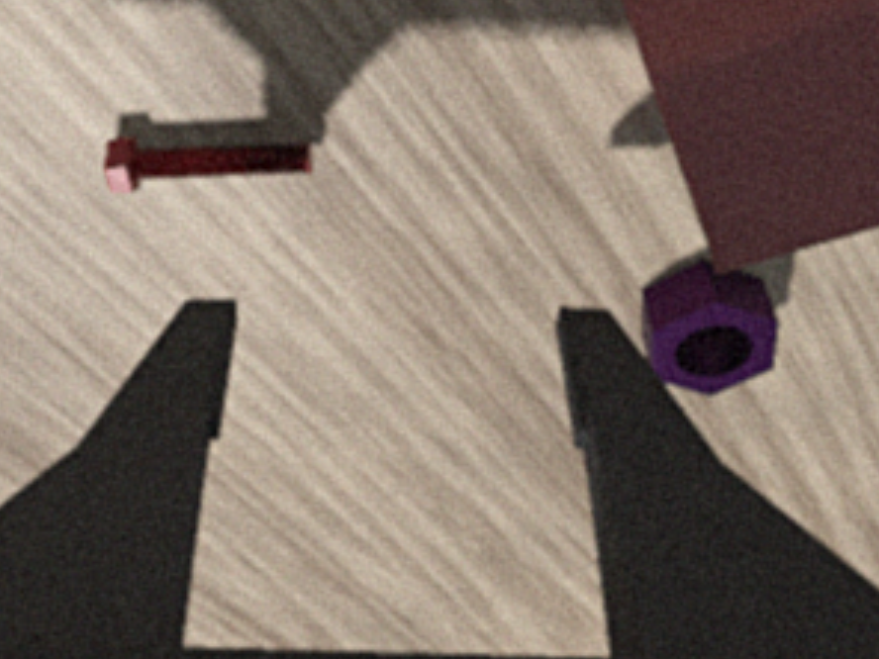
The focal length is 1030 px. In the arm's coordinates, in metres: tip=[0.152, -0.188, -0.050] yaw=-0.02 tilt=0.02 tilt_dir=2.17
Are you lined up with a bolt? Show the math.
Bolt: at (197, 161)
Where the gripper would land: (398, 199)
Offset right in the image ≈ -0.029 m
Offset up in the image ≈ 0.010 m
Image right, in the arm's axes = (cos(yaw), sin(yaw)) = (cos(-0.02), sin(-0.02)) = (1.000, -0.020)
Image up, in the arm's axes = (-sin(yaw), cos(yaw)) = (0.020, 1.000)
Move = offset right × image right + offset up × image up = -0.029 × (1.000, -0.020) + 0.010 × (0.020, 1.000) = (-0.029, 0.011) m
New position = tip + move = (0.152, -0.188) + (-0.029, 0.011) = (0.123, -0.177) m
Length of the move = √((-0.029)² + 0.011²) = 0.031 m
Lined up (within 0.02 m)? 0.031 ≥ 0.02, so no
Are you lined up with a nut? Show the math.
Nut: at (708, 348)
Where the gripper would land: (398, 199)
Offset right in the image ≈ 0.053 m
Offset up in the image ≈ -0.026 m
Image right, in the arm's axes = (cos(yaw), sin(yaw)) = (cos(-0.02), sin(-0.02)) = (1.000, -0.020)
Image up, in the arm's axes = (-sin(yaw), cos(yaw)) = (0.020, 1.000)
Move = offset right × image right + offset up × image up = 0.053 × (1.000, -0.020) + (-0.026) × (0.020, 1.000) = (0.052, -0.027) m
New position = tip + move = (0.152, -0.188) + (0.052, -0.027) = (0.204, -0.215) m
Length of the move = √(0.052² + (-0.027)²) = 0.059 m
Lined up (within 0.02 m)? 0.059 ≥ 0.02, so no
